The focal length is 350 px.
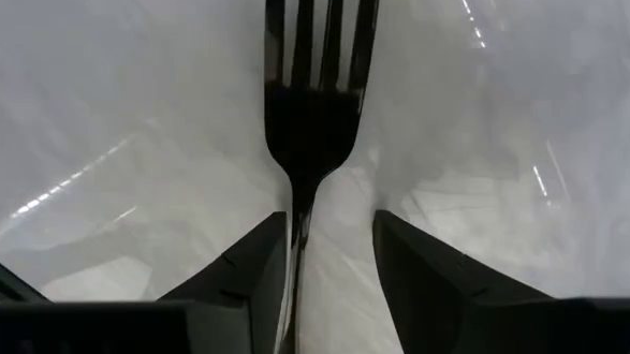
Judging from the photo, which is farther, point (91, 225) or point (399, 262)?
point (91, 225)

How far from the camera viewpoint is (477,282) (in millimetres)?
67

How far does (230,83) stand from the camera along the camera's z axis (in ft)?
0.337

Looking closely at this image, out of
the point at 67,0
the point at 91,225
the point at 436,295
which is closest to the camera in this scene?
the point at 436,295

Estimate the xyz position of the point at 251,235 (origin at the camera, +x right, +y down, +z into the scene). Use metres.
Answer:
(-0.016, 0.014, 0.086)

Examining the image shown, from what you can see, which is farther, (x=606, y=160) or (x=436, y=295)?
(x=606, y=160)

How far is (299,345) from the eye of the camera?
5.63 inches

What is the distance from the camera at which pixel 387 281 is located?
9.7 cm

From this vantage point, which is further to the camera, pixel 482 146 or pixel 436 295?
pixel 482 146

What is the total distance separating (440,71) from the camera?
0.098 meters

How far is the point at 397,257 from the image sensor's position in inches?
3.54

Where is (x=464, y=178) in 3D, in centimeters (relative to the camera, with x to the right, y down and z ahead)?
(4.8, 0.0, 11.3)

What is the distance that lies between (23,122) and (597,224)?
0.191 metres

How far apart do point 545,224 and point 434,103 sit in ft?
0.188

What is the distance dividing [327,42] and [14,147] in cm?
10.9

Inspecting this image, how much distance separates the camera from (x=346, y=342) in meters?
0.141

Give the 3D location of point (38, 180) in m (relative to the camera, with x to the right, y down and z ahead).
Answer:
(-0.096, 0.001, 0.117)

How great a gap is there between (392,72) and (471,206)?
0.052m

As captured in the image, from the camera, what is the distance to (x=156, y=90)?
0.104 meters

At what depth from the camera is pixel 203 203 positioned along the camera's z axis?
0.387 feet

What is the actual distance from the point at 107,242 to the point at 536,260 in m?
0.151

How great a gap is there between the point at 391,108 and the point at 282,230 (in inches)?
1.89

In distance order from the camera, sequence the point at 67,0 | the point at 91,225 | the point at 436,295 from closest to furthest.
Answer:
the point at 436,295, the point at 67,0, the point at 91,225
